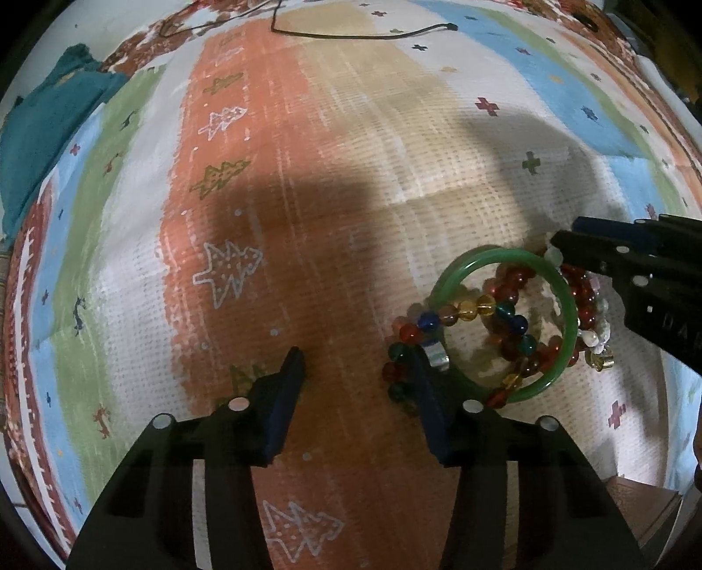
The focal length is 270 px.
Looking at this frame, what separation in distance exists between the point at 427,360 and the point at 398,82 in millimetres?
191

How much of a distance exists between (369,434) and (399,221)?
9.9 cm

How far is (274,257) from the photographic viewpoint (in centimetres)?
12.6

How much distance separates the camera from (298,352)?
0.353ft

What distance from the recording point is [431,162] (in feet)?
0.440

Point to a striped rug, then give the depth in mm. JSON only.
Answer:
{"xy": [307, 176], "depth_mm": 137}

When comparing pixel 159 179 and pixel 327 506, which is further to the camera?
pixel 159 179

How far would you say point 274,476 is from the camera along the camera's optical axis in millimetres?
95

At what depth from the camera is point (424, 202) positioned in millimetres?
129

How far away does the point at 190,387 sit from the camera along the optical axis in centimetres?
10.8

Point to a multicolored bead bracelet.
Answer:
[465,309]

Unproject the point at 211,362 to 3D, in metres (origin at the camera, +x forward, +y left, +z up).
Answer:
(0.112, 0.068, -0.035)

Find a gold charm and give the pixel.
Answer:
[599, 360]

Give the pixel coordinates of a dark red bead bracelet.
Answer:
[584,303]

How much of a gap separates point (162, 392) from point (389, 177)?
0.167m

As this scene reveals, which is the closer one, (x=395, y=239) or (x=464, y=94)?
(x=395, y=239)

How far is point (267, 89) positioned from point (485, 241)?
19.5 centimetres

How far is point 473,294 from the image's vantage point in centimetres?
11.8

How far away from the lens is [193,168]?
0.477ft

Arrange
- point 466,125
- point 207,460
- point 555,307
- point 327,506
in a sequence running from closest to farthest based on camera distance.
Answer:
1. point 207,460
2. point 327,506
3. point 555,307
4. point 466,125

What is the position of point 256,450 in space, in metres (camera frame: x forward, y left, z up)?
(0.062, 0.027, -0.045)
